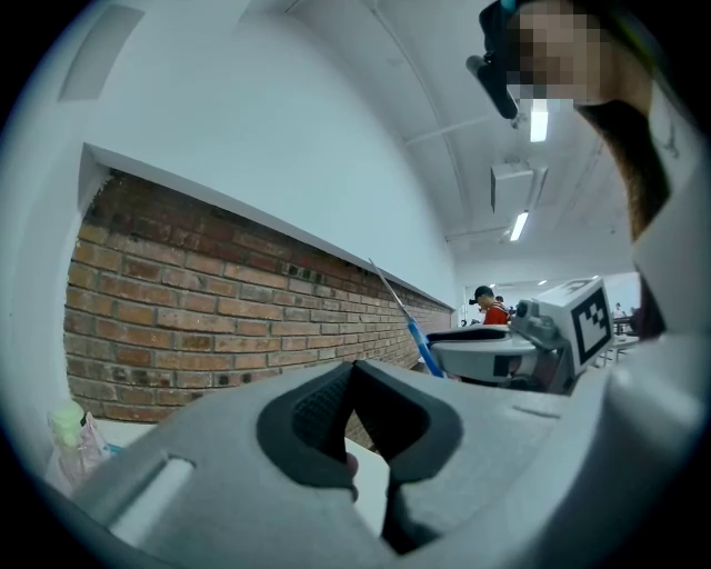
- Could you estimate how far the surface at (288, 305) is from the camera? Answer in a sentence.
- The surface at (288, 305) sits about 63.2cm away.
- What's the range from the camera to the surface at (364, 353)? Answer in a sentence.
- It's roughly 100.8cm from the lens.
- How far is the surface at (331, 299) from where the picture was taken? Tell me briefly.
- Around 82.1cm.
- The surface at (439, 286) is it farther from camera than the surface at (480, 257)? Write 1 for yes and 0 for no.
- 0
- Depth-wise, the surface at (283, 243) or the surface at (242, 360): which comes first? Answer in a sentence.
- The surface at (242, 360) is the nearer one.
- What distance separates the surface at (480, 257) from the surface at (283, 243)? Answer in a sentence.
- That's roughly 519.7cm.
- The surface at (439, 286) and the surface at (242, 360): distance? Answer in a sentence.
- It's about 247.7cm.
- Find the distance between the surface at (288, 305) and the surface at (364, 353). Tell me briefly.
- Around 61.6cm.
